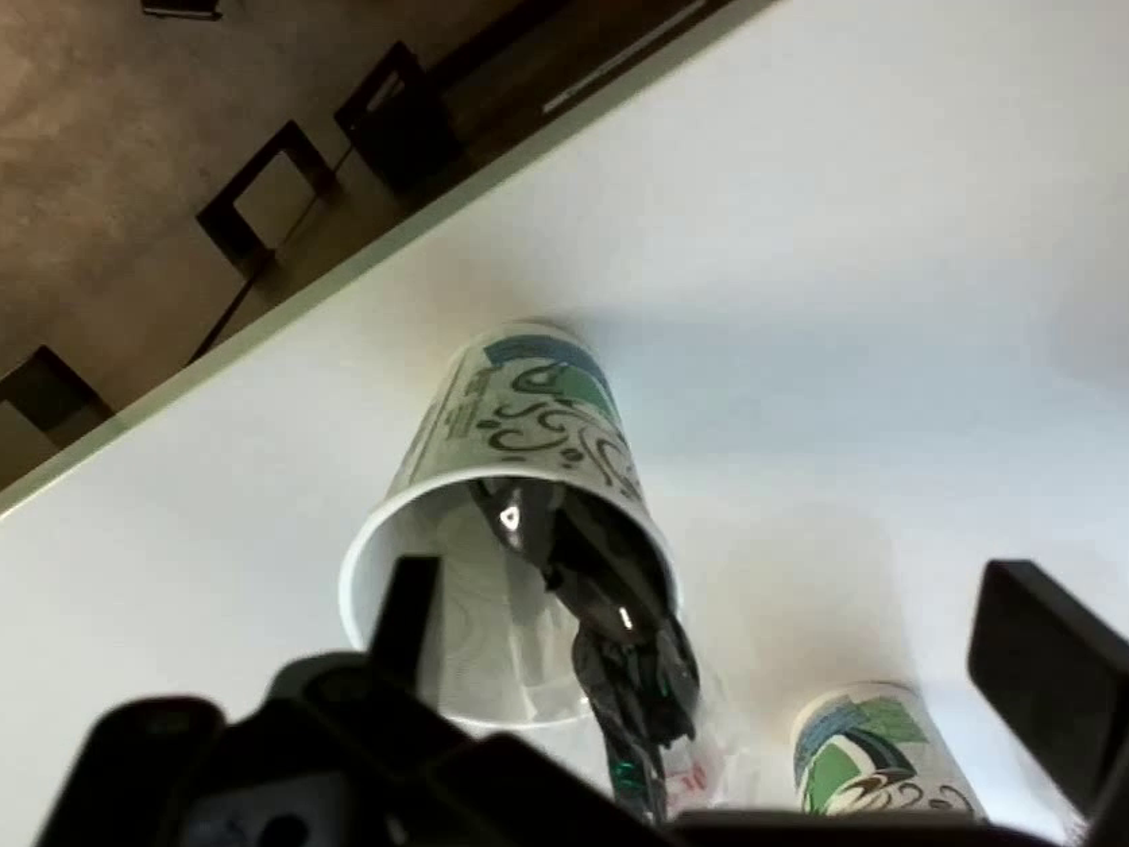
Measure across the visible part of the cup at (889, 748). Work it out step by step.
True size ≈ 6.1 cm
Opposite edges: (791, 747), (947, 750)
Apparent size = √((947 - 791)² + (750 - 747)²) = 156 px
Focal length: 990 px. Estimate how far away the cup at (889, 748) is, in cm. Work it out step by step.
Depth = focal length · true size / apparent size = 990 · 6.1 / 156 = 38.7 cm
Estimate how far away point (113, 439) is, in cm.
37.5
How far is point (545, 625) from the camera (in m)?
0.273
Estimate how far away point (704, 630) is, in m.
0.411
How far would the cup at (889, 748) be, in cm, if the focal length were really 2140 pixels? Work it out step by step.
Depth = focal length · true size / apparent size = 2140 · 6.1 / 156 = 83.7 cm
